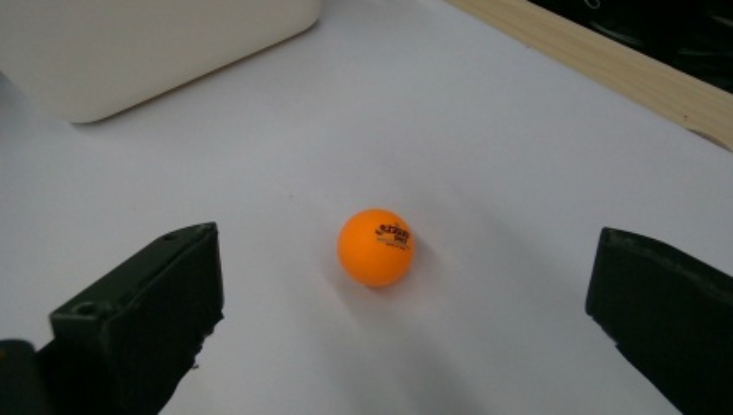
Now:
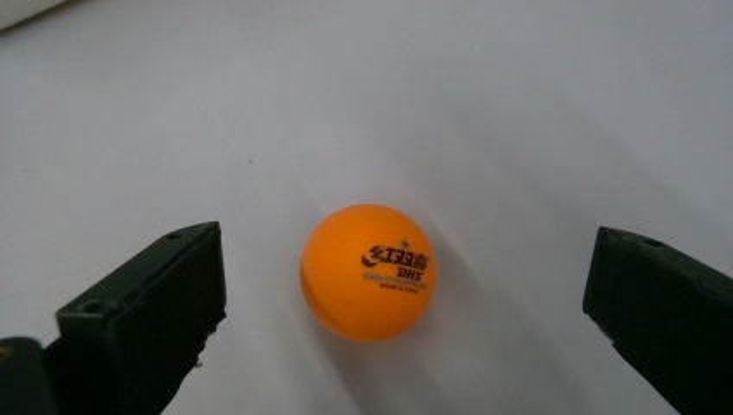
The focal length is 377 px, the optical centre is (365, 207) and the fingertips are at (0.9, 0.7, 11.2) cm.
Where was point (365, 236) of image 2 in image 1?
[375, 220]
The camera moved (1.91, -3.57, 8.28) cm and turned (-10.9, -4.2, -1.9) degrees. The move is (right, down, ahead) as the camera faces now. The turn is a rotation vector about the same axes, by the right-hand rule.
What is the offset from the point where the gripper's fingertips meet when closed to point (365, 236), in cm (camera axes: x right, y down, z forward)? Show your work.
In image 1: (375, 220)
Lens distortion: small
With the camera's turn undone = (375, 220) rotated by (10.9, 4.2, 1.9) degrees = (404, 148)
Shift in y = 148 - 236 = -88 px
Pixels from centre = 148 - 207 = -59 px
Depth = (focal length * move down - pixels from centre * move ahead) / shift = (377 * (-3.57) - (-59) * 8.28) / (-88) = (-1345.89 - (-488.52)) / (-88) = -857.37 / (-88) = 9.7 cm
Right of the camera = (x - centre x) * depth / focal length = (365 - 365) * 9.7 / 377 = 0.0 cm
Down from the camera = (y - centre y) * depth / focal length = (236 - 207) * 9.7 / 377 = 0.7 cm
Offset = (right, down, depth) - fingertips = (0.0, 0.7, 9.7) - (0.9, 0.7, 11.2) = (-0.9, 0.0, -1.5) cm
Between the fingers? yes
